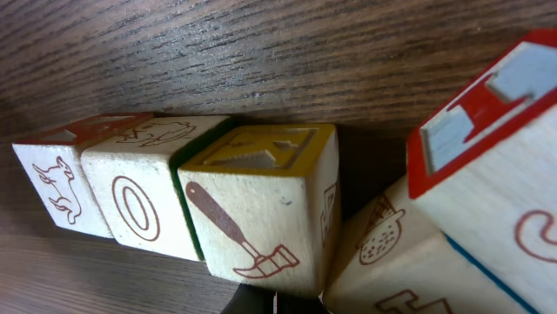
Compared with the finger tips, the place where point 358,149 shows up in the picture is higher.
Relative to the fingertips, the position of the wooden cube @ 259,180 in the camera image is higher.
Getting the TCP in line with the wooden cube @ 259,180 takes 0.3 cm to the left and 4.5 cm up.
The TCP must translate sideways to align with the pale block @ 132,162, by 3.3 cm to the left.
